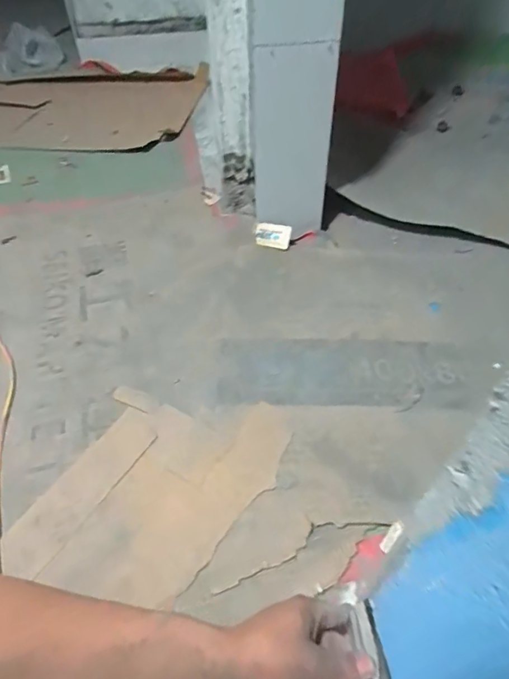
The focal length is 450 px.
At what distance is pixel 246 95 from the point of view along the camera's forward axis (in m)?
0.91

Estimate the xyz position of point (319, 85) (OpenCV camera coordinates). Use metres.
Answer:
(0.124, -0.483, 0.856)

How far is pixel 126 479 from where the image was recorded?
2.140 ft

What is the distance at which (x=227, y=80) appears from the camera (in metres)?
0.91

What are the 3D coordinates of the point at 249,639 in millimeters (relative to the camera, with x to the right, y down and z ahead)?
(-4, 252, 378)

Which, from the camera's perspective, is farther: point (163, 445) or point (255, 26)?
point (255, 26)

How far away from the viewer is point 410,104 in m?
1.62

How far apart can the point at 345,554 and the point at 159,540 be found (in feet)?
0.80

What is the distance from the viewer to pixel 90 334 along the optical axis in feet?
2.75

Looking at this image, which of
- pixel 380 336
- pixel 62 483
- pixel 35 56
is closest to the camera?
pixel 62 483

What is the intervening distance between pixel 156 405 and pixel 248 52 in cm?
67.8

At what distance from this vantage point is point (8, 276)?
1.00 metres

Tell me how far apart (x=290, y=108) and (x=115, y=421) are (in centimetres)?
68.0

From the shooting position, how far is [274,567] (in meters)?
0.56

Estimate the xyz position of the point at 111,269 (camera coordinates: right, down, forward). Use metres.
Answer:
(-0.307, -0.150, 0.963)

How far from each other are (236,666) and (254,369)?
1.505 ft

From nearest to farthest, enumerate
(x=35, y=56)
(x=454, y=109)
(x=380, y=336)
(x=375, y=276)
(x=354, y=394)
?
(x=354, y=394), (x=380, y=336), (x=375, y=276), (x=454, y=109), (x=35, y=56)

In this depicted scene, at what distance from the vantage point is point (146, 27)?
1860mm

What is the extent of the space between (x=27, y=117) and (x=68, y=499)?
1.49 meters

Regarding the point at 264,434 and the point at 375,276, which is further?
the point at 375,276

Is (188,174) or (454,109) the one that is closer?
(188,174)

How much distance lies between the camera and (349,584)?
0.55 meters

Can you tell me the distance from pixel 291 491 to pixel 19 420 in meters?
0.45
